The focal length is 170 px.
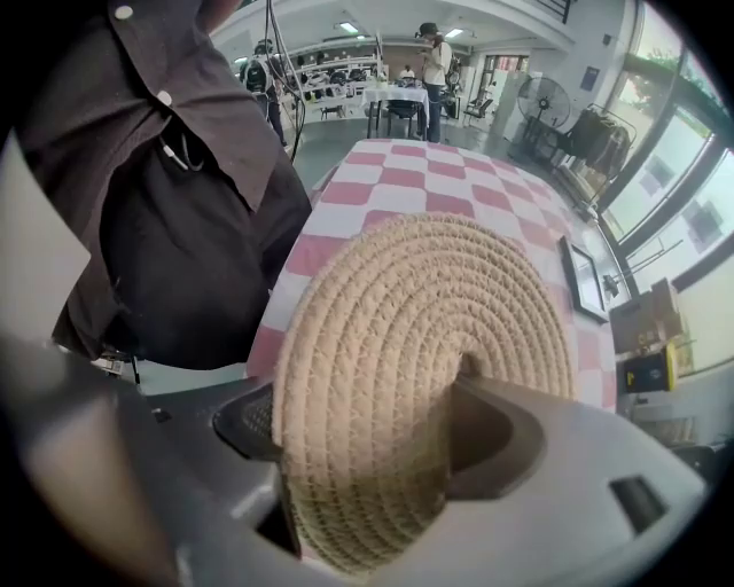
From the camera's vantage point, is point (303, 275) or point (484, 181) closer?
point (303, 275)

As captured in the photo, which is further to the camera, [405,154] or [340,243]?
[405,154]

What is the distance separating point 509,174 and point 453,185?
20.5 cm

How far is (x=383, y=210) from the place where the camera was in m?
0.24

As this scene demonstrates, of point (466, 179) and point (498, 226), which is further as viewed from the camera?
point (466, 179)

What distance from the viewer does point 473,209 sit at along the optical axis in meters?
0.24

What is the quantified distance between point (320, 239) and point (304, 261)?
0.04 m

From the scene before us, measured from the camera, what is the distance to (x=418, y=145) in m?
0.34

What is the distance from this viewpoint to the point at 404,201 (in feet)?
0.81

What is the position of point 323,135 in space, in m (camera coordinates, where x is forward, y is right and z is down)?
(2.233, -0.805, -2.549)

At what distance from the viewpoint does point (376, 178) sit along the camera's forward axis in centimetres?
27.9

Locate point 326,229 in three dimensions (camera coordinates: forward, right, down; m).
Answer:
(0.228, -0.064, -0.083)

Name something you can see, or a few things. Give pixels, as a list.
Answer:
- lid [424,311]

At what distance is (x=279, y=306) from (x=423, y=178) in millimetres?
315

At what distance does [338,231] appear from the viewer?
226 millimetres

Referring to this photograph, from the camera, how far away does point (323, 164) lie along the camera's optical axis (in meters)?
1.75

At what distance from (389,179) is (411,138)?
2.80 meters

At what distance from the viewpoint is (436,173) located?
11.19 inches
